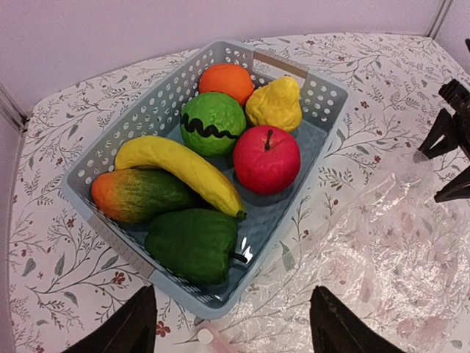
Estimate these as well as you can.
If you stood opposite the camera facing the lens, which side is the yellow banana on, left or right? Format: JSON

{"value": "right"}

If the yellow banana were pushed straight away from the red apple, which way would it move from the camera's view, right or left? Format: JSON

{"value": "left"}

